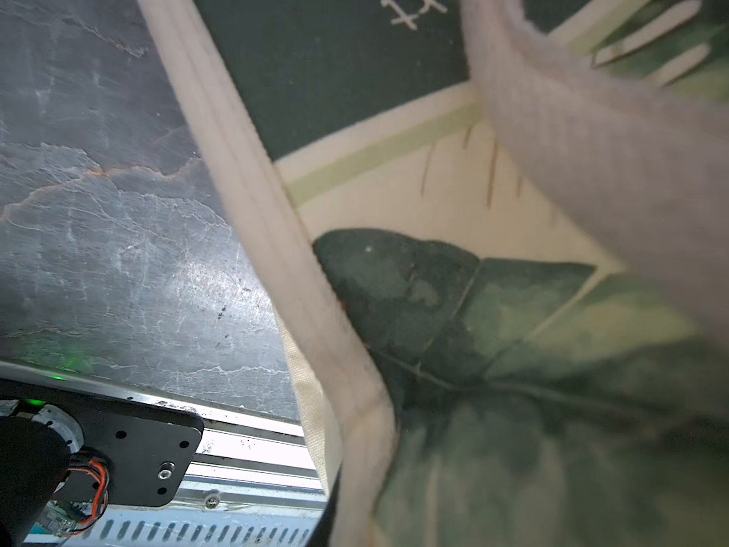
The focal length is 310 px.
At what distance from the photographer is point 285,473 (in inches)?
11.11

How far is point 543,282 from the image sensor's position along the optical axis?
5.4 centimetres

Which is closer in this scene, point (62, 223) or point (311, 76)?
point (311, 76)

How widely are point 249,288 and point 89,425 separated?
0.425ft

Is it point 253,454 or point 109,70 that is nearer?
point 109,70

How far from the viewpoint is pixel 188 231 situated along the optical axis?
20.3cm

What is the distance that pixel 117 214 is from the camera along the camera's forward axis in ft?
0.623

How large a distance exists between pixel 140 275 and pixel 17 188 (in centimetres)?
7.0

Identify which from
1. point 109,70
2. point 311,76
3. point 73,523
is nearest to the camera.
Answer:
point 311,76

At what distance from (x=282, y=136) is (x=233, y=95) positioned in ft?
0.043

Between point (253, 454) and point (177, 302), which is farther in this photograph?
point (253, 454)

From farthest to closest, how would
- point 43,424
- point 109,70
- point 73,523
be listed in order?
1. point 73,523
2. point 43,424
3. point 109,70

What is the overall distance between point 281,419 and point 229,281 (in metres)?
0.121

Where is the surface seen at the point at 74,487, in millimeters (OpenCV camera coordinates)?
(-197, 136, 220)

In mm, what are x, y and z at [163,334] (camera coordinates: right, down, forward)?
(-138, 39, 217)

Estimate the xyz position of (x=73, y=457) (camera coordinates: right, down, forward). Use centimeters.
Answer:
(-18.7, 11.1, 20.8)

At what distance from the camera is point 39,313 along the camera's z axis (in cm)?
19.3

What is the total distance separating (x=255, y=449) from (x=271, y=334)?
0.330 feet

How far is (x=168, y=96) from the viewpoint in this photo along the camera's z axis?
18.0 cm

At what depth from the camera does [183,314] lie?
217 millimetres

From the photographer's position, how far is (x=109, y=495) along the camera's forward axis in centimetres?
23.0

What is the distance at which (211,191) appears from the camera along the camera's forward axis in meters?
0.200

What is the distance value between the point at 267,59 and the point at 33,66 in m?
0.189
